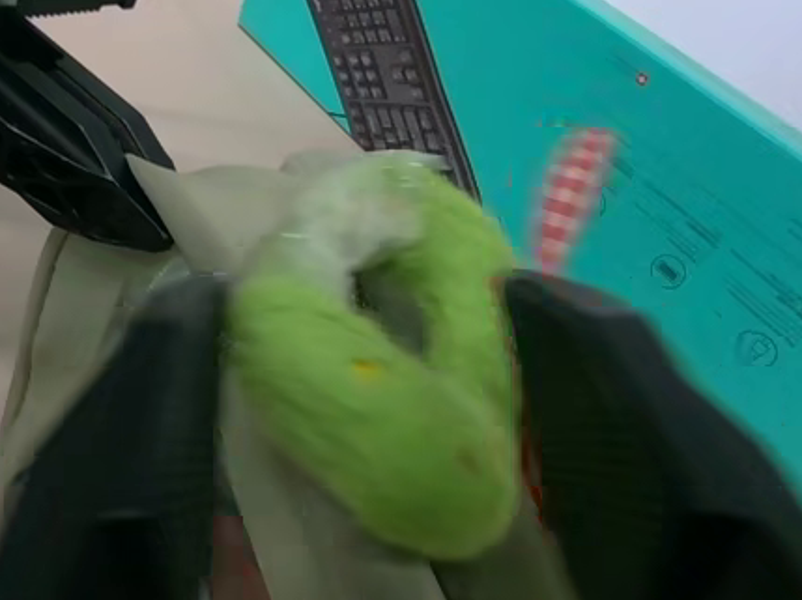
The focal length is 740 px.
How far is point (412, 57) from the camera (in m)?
0.471
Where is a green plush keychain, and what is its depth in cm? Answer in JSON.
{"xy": [404, 430], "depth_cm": 8.1}
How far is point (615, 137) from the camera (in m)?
0.381
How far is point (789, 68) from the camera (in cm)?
56.4
